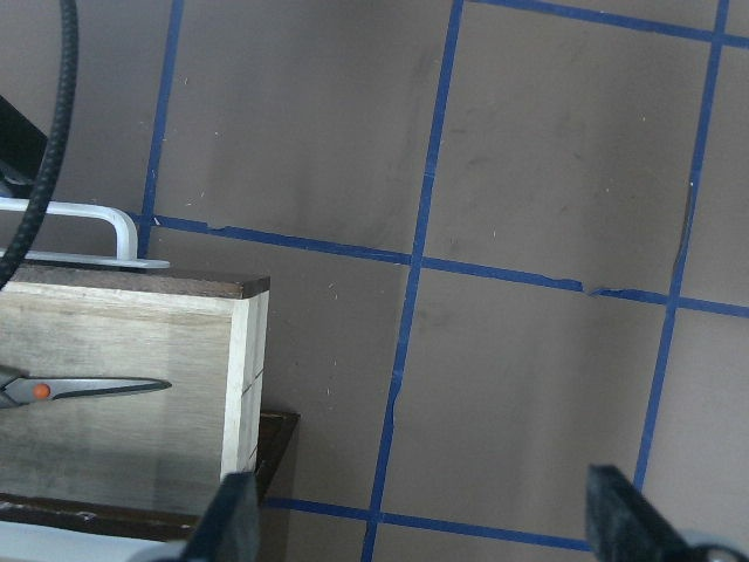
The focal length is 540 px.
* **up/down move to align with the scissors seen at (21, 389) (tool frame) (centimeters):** 4 down
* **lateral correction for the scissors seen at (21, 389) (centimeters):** 26 to the left
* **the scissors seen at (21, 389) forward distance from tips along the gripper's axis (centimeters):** 20
